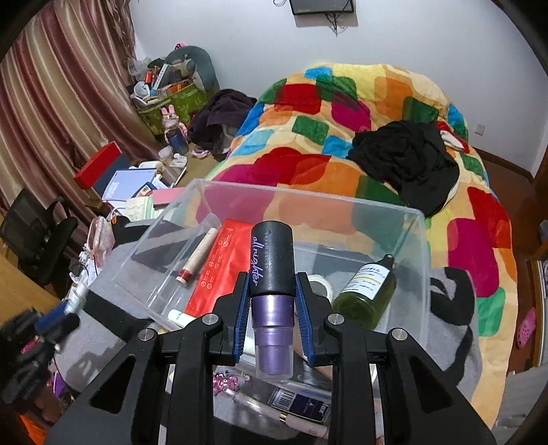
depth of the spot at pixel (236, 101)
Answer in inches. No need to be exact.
32 inches
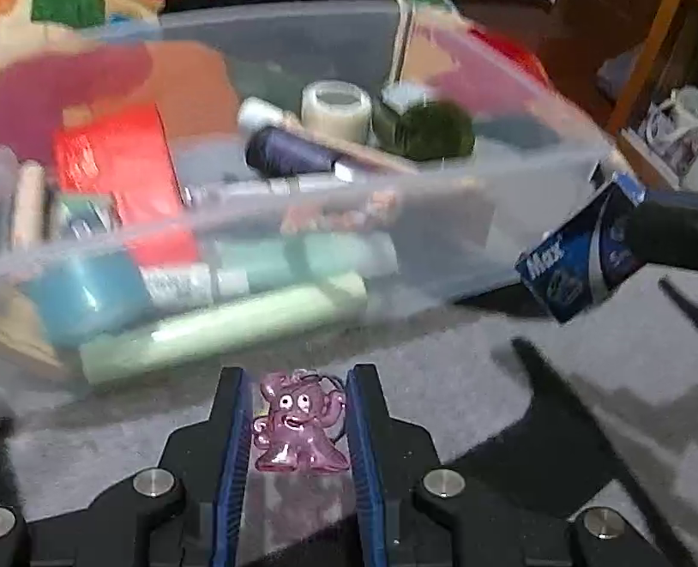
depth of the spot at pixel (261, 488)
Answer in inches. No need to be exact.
6 inches
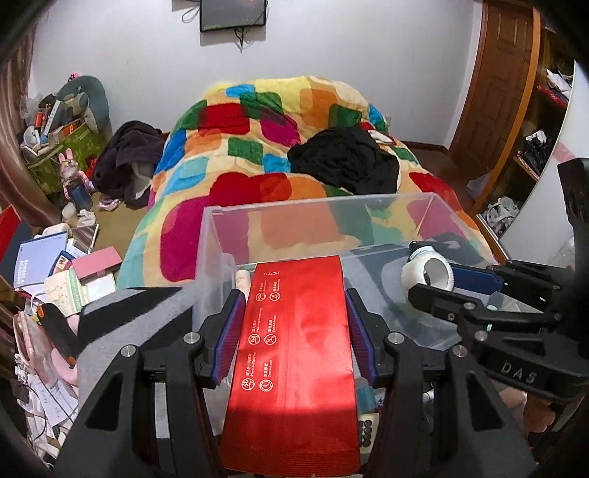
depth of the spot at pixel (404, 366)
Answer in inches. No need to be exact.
2 inches
